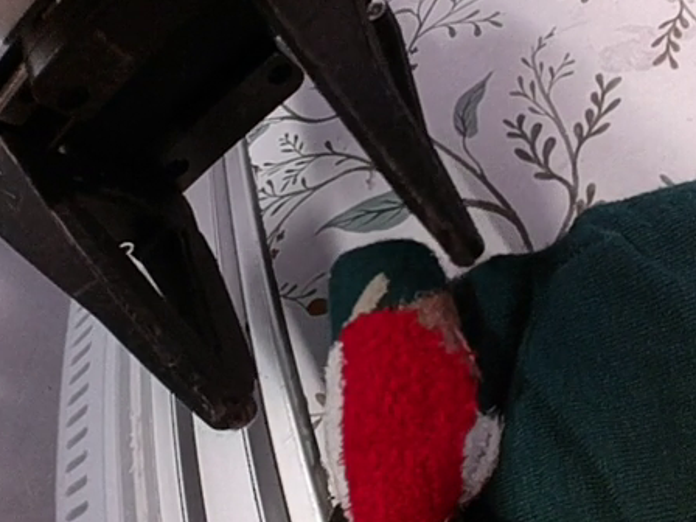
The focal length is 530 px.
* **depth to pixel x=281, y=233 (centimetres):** 18
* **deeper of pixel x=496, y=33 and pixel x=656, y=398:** pixel x=496, y=33
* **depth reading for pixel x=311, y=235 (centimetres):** 17
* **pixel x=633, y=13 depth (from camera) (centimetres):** 14
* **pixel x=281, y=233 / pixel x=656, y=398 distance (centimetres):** 13
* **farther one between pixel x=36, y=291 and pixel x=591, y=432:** pixel x=36, y=291
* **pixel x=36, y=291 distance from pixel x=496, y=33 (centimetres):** 31
